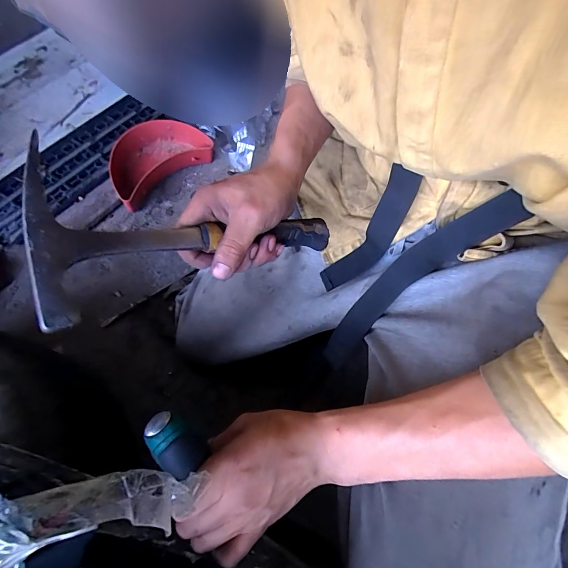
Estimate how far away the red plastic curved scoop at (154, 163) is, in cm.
78.4
